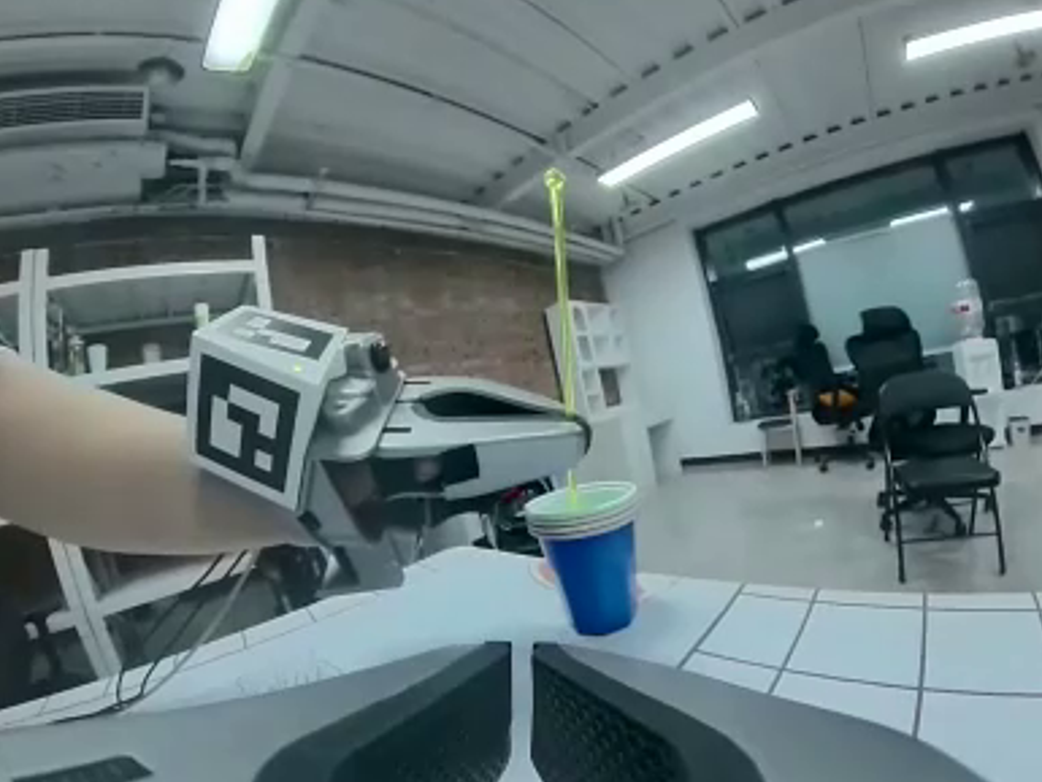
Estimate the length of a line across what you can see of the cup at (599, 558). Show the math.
Real span ≈ 5.3 cm
Endpoints: (548, 558), (634, 558)
Span in the image = 634 − 548 = 86 px
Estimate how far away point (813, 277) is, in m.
3.390
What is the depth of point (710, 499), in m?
3.056
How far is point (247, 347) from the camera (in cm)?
16.2
